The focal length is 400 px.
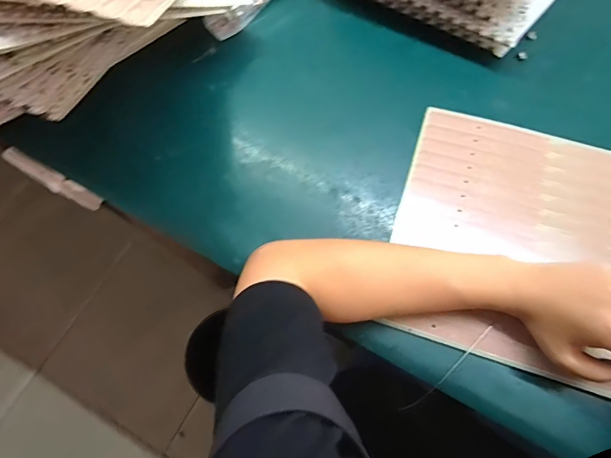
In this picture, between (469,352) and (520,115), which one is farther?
(520,115)

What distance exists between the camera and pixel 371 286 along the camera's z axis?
0.329 metres

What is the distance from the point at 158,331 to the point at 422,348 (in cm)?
102.7

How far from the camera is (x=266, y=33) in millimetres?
516

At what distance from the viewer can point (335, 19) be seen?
513mm

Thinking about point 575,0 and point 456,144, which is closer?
point 456,144

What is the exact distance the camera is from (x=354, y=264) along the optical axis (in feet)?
1.089

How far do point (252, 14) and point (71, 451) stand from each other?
126.7 centimetres

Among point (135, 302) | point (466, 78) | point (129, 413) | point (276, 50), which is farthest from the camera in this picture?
point (135, 302)

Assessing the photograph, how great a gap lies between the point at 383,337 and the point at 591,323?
16.3 cm

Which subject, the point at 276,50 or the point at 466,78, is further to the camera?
the point at 276,50

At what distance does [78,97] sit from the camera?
42.5 cm

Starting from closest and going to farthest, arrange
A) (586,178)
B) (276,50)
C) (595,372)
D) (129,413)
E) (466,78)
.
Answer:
(595,372) < (586,178) < (466,78) < (276,50) < (129,413)

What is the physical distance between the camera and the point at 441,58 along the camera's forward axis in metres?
0.473

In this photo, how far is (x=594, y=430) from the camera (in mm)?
331

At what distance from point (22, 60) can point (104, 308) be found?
0.938 meters

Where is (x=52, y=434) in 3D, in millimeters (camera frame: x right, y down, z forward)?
(-717, 587, 1164)

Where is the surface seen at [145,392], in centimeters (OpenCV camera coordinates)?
(-44.0, 45.0, 111.6)

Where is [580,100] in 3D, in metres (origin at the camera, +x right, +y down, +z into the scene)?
(0.327, -0.153, 0.462)

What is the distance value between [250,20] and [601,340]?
50.3 centimetres

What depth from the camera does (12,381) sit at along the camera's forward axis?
118.4cm

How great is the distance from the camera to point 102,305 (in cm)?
114.4

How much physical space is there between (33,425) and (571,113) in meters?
1.466
